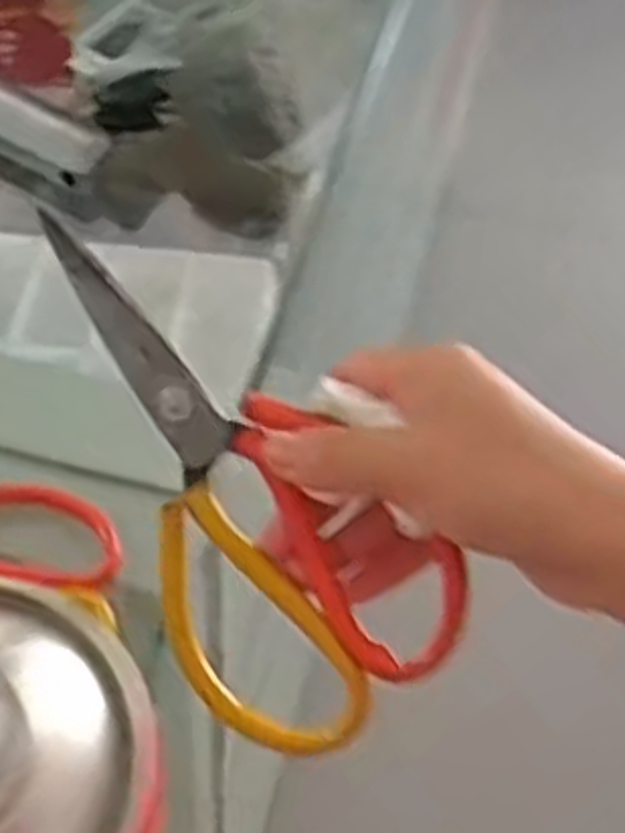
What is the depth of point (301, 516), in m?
0.392
